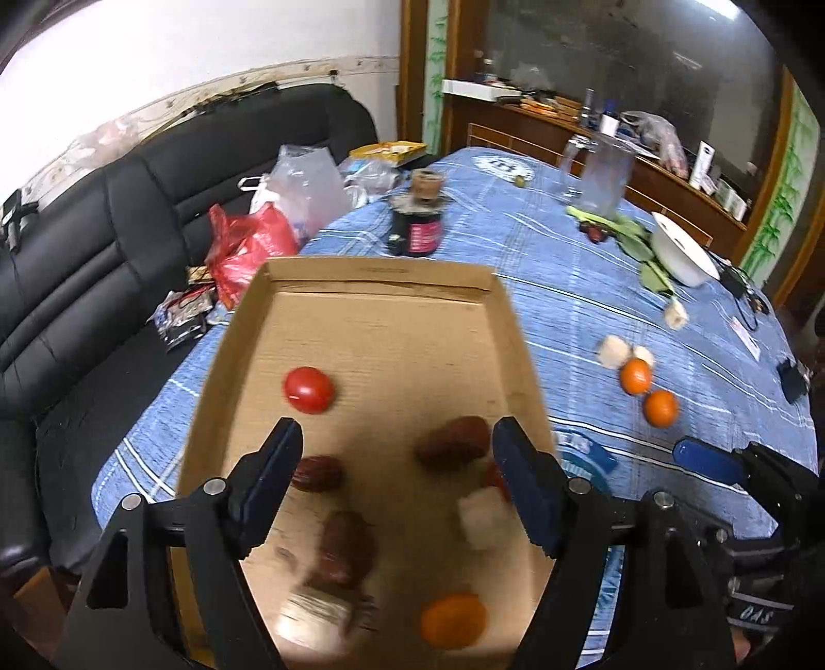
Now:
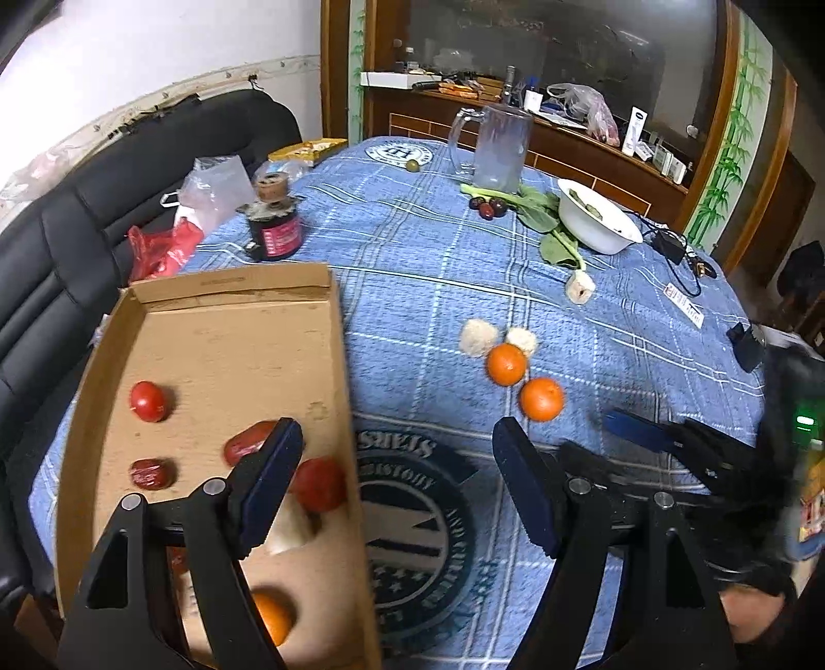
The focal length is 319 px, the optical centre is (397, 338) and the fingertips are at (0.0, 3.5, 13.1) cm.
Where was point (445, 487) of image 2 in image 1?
[600, 480]
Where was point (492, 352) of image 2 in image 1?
[626, 365]
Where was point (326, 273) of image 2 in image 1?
[489, 277]
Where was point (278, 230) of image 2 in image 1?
[427, 227]
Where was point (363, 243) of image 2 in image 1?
[499, 252]
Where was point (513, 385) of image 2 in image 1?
[639, 395]
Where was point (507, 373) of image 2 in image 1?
[639, 385]
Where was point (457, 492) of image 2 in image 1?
[607, 484]
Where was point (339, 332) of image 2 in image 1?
[518, 337]
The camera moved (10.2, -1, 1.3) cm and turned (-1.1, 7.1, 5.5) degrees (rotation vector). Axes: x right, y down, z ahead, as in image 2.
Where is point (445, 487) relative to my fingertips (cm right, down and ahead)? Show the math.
In image 1: (600, 480)
Lens distortion: too large to triangulate
Depth: about 18.6 cm
Right of the camera: about 3.0 cm
Down from the camera: about 9.6 cm
From the fingertips = (right, down, depth) - fingertips = (3.0, 9.6, 18.6) - (0.0, 3.5, 13.1) = (3.0, 6.1, 5.5) cm
Between the fingers? no
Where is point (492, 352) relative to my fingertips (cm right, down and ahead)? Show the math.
In image 1: (626, 365)
Lens distortion: too large to triangulate
Depth: about 23.4 cm
Right of the camera: about 7.2 cm
Down from the camera: about 1.1 cm
From the fingertips = (right, down, depth) - fingertips = (7.2, 1.1, 23.4) - (0.0, 3.5, 13.1) = (7.2, -2.4, 10.3) cm
Between the fingers? no
